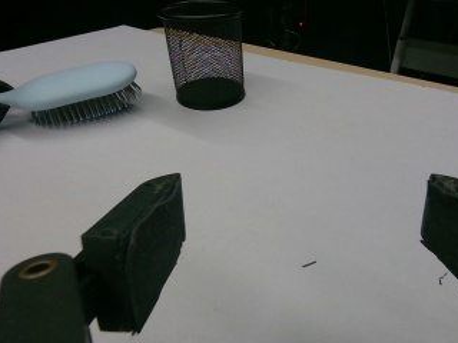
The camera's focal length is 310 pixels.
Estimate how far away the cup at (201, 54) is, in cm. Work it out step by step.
True size ≈ 7.5 cm
Opposite edges: (169, 56), (241, 53)
Size in pixels = √((241 − 169)² + (56 − 53)²) = 72 px
Depth = focal length × true size ÷ size in pixels = 310 × 7.5 ÷ 72 = 32.3 cm
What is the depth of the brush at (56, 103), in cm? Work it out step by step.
True size ≈ 5.7 cm
Opposite edges: (55, 72), (58, 126)
Size in pixels = √((58 − 55)² + (126 − 72)²) = 54 px
Depth = focal length × true size ÷ size in pixels = 310 × 5.7 ÷ 54 = 32.7 cm
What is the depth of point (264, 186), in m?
0.250
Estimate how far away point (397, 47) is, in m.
1.538
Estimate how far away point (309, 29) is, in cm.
194.5
